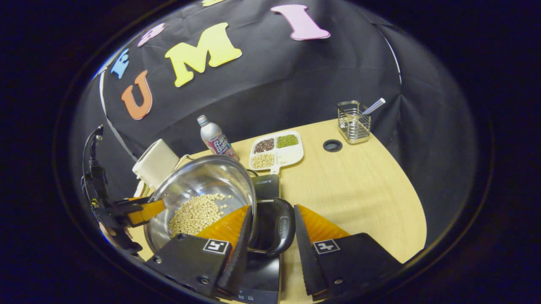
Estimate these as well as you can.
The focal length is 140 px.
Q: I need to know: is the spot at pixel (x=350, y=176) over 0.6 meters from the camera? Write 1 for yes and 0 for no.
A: 0
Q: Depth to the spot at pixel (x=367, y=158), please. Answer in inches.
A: 10.8 inches
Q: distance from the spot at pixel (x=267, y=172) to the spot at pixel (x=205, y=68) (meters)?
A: 0.565 meters
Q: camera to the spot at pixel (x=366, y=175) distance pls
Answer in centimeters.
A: 24.1 centimeters
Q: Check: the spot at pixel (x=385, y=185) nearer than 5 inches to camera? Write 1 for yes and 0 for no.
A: 0
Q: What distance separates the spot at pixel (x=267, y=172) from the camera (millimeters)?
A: 345 millimeters
